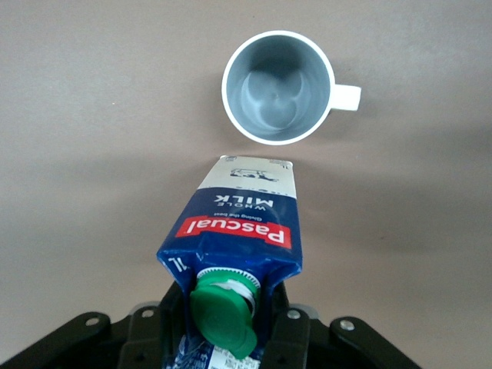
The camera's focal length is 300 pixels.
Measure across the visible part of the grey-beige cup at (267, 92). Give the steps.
Actual size ≈ 8.3 cm
Edge pixels: (227, 114), (328, 61)
Apparent size = √((328 - 227)² + (114 - 61)²) = 114 px
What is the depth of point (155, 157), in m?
0.34
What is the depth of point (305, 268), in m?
0.36
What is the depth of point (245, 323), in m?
0.12
